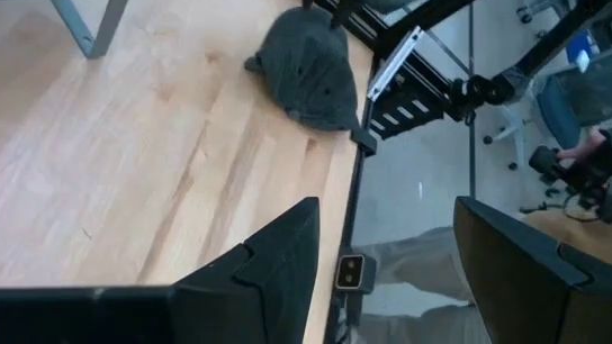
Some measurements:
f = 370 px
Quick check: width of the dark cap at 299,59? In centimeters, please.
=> Roughly 18.7 cm.
